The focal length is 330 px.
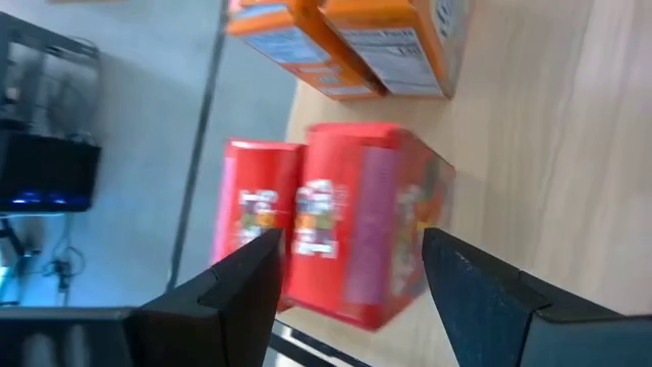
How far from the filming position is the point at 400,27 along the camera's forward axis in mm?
134

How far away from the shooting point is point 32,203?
2.05 m

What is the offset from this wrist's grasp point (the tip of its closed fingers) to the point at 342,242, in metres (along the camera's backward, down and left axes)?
(-0.003, 0.000, 0.005)

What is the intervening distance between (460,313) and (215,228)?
5.826 ft

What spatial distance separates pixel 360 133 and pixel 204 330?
0.261ft

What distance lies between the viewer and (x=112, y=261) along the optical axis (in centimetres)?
215.6

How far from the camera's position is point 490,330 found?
0.229ft

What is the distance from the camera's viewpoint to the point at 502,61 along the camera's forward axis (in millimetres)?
209

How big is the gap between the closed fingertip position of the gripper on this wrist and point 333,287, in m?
0.02

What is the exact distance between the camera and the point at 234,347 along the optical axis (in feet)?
0.21

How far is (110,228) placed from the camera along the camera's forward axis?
2193 mm

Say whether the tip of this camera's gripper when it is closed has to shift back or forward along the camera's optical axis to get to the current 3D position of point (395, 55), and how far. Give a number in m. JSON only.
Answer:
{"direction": "forward", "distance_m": 0.055}

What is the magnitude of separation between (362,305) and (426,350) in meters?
0.14

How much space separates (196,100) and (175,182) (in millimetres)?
489

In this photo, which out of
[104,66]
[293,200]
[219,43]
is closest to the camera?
[293,200]

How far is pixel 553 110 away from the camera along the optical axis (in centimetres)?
19.5

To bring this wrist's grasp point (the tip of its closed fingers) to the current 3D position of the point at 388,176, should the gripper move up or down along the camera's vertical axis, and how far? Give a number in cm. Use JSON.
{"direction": "up", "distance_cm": 2.2}

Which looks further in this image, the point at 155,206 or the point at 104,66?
the point at 104,66

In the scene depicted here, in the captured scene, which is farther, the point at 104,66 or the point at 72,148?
the point at 104,66

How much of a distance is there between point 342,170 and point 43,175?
267.6 cm

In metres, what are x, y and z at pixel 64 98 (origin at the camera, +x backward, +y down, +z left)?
(-2.621, -0.706, 2.114)

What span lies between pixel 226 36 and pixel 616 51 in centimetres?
184.6

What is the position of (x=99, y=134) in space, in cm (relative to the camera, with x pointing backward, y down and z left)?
(-234.2, -37.4, 163.8)

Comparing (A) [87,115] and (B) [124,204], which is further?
(A) [87,115]

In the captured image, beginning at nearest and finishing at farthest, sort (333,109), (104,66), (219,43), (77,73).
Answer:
1. (333,109)
2. (219,43)
3. (104,66)
4. (77,73)

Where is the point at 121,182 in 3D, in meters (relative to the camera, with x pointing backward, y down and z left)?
(-2.169, -0.022, 1.365)

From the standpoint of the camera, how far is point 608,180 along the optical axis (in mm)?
295
